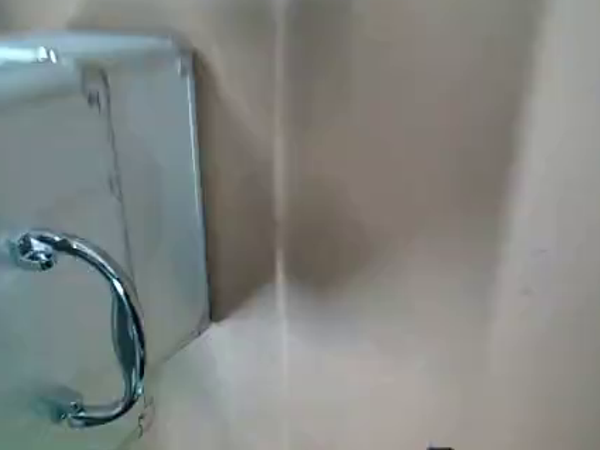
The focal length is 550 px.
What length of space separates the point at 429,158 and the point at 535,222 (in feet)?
0.244

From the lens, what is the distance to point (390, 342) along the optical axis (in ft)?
1.342

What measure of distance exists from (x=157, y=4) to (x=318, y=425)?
37.2 centimetres

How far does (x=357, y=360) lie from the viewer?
0.431 metres

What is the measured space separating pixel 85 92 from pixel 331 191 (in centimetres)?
17.2

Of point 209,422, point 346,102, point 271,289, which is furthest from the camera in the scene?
point 209,422

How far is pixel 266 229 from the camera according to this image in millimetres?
438

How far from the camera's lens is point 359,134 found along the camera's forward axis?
0.368 m

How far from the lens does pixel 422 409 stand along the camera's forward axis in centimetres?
41.3

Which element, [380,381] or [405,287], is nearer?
[405,287]

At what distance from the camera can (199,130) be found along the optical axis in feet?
1.448

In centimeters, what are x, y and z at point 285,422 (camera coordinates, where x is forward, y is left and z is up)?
(50.2, 1.3, -18.6)

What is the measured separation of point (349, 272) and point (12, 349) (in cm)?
22.8

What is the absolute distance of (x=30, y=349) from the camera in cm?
29.3

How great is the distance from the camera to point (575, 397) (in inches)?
13.56

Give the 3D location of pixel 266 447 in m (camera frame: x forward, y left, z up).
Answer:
(0.530, 0.034, -0.222)

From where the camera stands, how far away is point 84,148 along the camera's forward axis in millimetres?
321

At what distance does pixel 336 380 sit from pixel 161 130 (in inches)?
9.53

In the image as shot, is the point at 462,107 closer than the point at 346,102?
Yes

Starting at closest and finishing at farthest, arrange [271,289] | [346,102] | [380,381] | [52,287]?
[52,287] < [346,102] < [380,381] < [271,289]

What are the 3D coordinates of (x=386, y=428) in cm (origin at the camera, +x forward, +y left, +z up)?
(43.8, -7.1, -16.7)

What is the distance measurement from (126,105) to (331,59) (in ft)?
0.447
